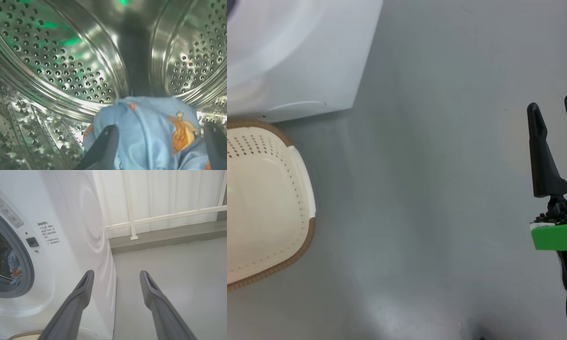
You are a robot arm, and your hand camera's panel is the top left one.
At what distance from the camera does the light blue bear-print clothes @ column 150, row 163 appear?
approximately 13 cm
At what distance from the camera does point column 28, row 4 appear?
approximately 37 cm
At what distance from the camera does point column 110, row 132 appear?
approximately 10 cm
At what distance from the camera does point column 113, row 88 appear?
approximately 40 cm
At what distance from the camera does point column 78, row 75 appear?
approximately 40 cm
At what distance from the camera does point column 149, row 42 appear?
approximately 37 cm
